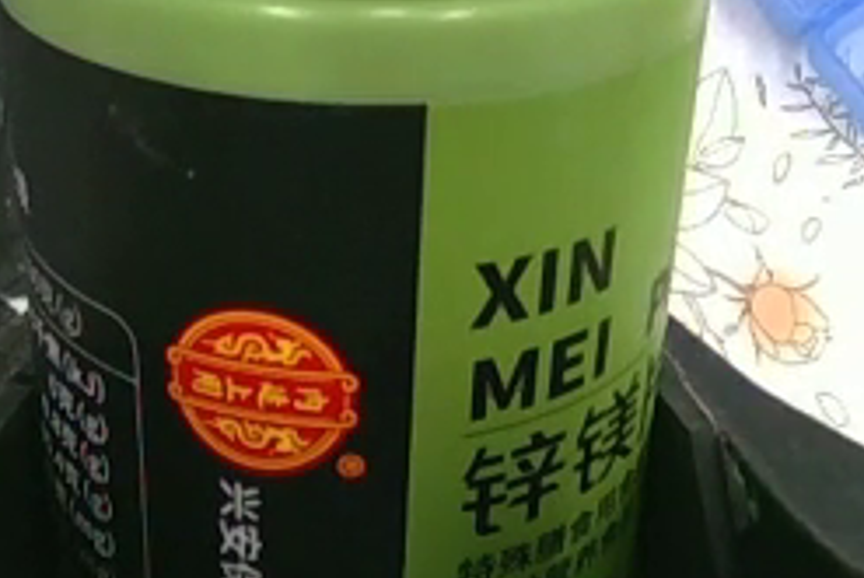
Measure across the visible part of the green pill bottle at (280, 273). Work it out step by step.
Physical size ~ 4.3 cm
Opposite edges: (29, 273), (666, 273)
Size in pixels = 666 - 29 = 637 px
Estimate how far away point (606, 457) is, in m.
0.10
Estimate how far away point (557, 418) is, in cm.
9.0
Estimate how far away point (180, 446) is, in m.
0.09
